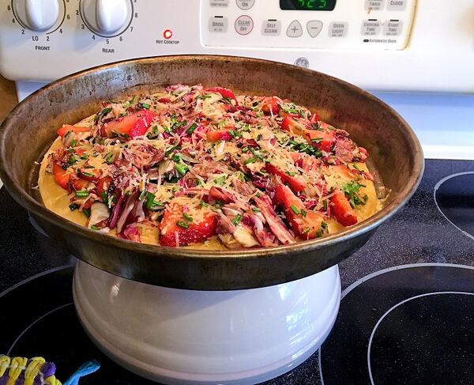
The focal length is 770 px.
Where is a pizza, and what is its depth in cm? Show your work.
Pixel: (207, 170)
Edge pixels: (41, 165), (373, 177)
Apparent span = sqrt((373 - 41)^2 + (177 - 165)^2) = 332 px
Physical span ≈ 23.6 cm
Depth = focal length * physical span / apparent span = 770 * 23.6 / 332 = 54.7 cm
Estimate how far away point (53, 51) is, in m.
0.678
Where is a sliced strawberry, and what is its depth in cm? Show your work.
Pixel: (183, 232)
Edge pixels: (159, 228), (216, 227)
Apparent span = sqrt((216 - 159)^2 + (228 - 227)^2) = 57 px
Physical span ≈ 3.6 cm
Depth = focal length * physical span / apparent span = 770 * 3.6 / 57 = 48.6 cm
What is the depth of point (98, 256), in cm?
45.5
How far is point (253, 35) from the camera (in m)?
0.679
